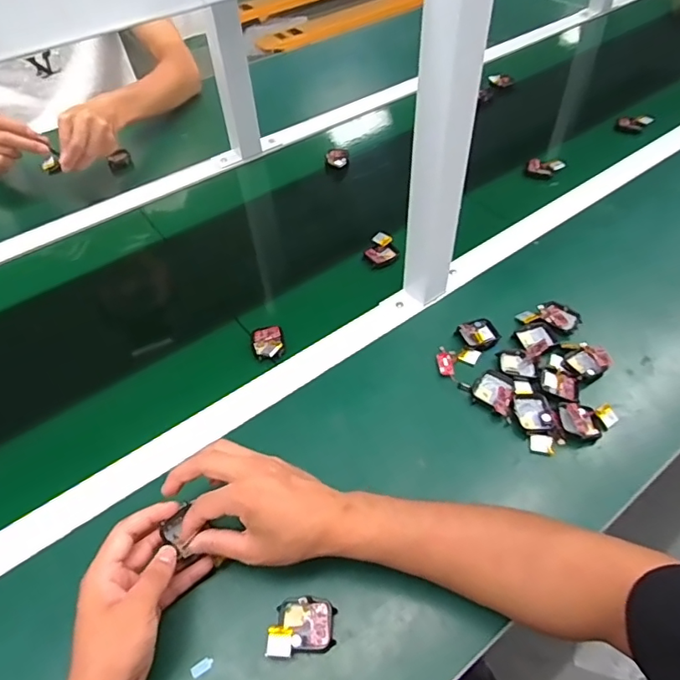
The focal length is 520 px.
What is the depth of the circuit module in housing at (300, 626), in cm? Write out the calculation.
Edge pixels: (267, 628), (332, 627)
Actual size ≈ 5.3 cm
Size in pixels = √((332 - 267)² + (628 - 627)²) = 65 px
Distance from the camera = focal length · actual size / size in pixels = 520 · 5.3 / 65 = 42.4 cm
